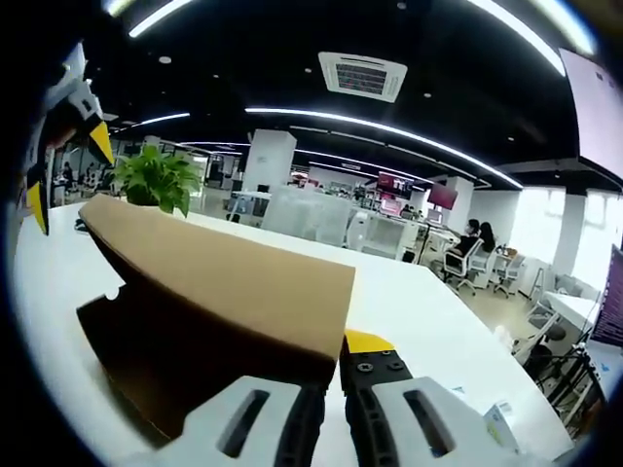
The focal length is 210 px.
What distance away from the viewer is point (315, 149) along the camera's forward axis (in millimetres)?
4614

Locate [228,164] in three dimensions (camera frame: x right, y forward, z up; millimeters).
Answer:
(-2499, 4629, 1863)

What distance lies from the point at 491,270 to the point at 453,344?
3.718 meters

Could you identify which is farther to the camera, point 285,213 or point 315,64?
point 315,64

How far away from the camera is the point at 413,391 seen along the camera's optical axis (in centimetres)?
4.8

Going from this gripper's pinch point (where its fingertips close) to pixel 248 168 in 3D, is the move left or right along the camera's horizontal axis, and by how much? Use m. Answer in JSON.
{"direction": "left", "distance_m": 1.929}

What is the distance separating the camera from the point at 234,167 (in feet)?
15.246

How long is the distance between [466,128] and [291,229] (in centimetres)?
338.8

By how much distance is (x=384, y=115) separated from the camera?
308.7 centimetres

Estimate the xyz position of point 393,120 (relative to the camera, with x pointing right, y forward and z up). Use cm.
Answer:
(124.4, 317.7, 214.5)

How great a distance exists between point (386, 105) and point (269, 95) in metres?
2.103

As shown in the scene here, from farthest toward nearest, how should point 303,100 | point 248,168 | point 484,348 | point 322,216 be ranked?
point 248,168 > point 303,100 > point 322,216 > point 484,348

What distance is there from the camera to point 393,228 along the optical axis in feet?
7.415

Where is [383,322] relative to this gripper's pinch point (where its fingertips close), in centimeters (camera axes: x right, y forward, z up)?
(12.1, 30.4, -14.1)

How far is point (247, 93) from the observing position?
2950mm

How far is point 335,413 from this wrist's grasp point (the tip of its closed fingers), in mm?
182

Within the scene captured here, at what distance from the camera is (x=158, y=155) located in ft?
1.555

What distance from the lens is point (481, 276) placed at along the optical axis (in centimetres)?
285.3

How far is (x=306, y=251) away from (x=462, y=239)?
2576 mm

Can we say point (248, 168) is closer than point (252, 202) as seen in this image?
No

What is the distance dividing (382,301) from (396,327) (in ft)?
0.402

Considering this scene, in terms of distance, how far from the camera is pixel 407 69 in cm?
161.2

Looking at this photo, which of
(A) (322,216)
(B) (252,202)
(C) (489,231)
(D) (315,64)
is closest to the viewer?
(A) (322,216)

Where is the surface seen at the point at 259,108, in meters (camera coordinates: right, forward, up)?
(-1.391, 3.544, 2.711)

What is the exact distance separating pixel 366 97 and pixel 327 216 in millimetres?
2705

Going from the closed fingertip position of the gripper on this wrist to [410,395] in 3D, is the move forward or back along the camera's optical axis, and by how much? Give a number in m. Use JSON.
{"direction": "back", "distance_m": 0.081}
